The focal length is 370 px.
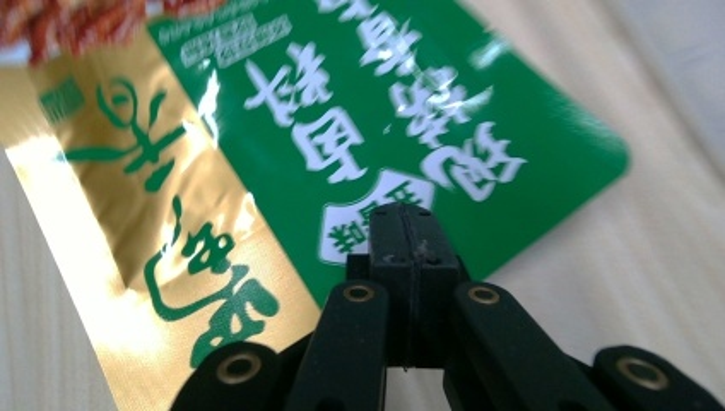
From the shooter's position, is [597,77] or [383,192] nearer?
[383,192]

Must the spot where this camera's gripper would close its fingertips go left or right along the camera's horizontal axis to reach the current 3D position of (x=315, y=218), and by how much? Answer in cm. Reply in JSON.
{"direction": "left", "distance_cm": 2.3}

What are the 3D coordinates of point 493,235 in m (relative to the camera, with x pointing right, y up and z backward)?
(0.042, -0.009, -0.118)

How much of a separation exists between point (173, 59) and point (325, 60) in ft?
0.17

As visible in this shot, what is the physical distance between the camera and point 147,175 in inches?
4.57

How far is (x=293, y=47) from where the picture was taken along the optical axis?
0.411 ft

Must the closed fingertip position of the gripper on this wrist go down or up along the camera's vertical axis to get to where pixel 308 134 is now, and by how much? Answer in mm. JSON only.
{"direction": "up", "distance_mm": 29}

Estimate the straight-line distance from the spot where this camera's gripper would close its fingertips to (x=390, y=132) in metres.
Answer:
0.03

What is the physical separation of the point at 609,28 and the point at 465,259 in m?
0.11

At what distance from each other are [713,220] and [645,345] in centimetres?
5.1

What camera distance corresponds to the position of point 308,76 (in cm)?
12.3

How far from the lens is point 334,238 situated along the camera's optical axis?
114 mm

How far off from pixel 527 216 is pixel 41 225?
15.7 cm

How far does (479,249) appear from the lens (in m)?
0.12

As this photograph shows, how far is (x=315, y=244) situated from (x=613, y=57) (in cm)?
13.6

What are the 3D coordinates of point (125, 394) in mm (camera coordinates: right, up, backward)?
(-68, -54, -105)

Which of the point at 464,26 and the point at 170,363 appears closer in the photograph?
the point at 170,363

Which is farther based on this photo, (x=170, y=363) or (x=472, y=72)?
(x=472, y=72)

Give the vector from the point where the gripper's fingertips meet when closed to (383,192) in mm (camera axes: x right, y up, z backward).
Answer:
(-2, 11, -2)

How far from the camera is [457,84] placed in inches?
5.03

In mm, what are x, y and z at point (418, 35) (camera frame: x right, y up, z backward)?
(20, 60, -131)

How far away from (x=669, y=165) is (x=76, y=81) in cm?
20.8

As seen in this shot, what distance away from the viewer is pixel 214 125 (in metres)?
0.12

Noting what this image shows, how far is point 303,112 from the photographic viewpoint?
0.395 feet

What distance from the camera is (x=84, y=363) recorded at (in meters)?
0.11
